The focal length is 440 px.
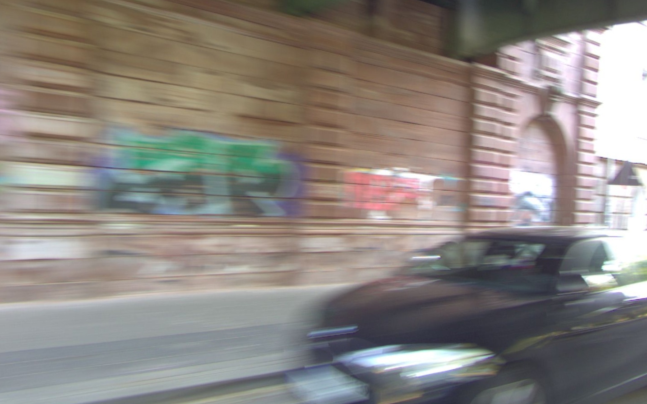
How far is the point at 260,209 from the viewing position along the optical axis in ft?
24.0

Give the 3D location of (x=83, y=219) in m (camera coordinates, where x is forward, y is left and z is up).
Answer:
(5.85, 3.24, -0.23)

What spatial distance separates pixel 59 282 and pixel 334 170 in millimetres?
4559

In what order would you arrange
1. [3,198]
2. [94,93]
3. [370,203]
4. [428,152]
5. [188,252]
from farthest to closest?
[428,152] → [370,203] → [188,252] → [94,93] → [3,198]

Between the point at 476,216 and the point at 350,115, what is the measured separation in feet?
12.4

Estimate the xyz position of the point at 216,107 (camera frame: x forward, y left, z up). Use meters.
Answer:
(6.91, 1.67, 1.41)

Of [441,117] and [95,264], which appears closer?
[95,264]

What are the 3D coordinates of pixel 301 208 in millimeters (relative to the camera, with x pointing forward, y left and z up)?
(7689, 385, -109)

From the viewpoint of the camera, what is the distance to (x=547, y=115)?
1146 cm

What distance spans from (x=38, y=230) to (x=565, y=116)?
12242 millimetres

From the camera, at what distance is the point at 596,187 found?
42.7 feet

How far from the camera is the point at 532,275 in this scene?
5.21m

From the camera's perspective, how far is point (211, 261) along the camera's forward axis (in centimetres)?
686

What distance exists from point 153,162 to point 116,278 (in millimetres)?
1691

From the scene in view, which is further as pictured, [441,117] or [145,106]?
[441,117]

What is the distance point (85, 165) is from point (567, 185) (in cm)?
1161

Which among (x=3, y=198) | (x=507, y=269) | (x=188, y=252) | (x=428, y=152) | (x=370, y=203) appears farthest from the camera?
(x=428, y=152)

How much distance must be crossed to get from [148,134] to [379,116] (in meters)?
4.30

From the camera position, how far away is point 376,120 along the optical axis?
8.56 metres

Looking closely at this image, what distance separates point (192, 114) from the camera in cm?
671

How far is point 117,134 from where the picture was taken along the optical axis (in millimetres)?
6189

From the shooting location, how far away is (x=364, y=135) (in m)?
8.48

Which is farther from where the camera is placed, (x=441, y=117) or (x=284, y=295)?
(x=441, y=117)
